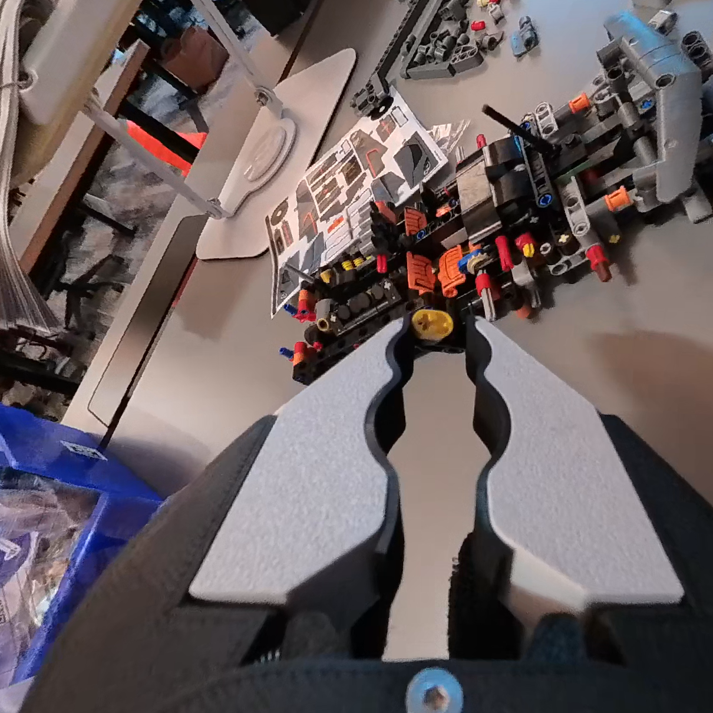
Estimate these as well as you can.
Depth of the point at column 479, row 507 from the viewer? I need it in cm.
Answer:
~7.3 cm.
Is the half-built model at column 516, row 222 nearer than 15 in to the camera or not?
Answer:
Yes.
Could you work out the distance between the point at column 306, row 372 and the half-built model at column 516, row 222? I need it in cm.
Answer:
~14.4 cm.
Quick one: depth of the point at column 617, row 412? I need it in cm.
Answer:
~16.7 cm.
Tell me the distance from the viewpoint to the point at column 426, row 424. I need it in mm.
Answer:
~235 mm.
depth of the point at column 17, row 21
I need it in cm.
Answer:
~33.6 cm.
